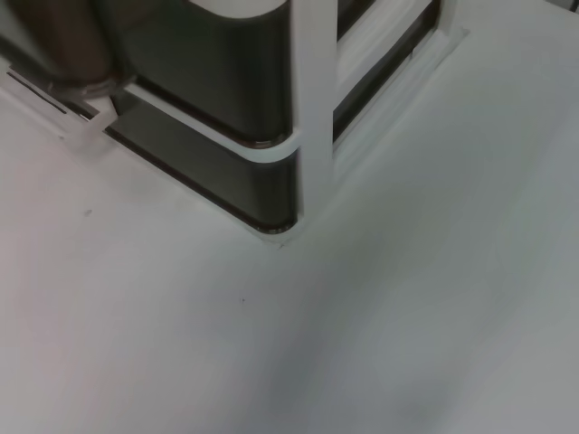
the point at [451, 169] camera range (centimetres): 38.0
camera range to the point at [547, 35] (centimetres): 42.4
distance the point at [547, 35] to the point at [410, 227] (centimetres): 19.4
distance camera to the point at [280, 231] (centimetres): 34.9
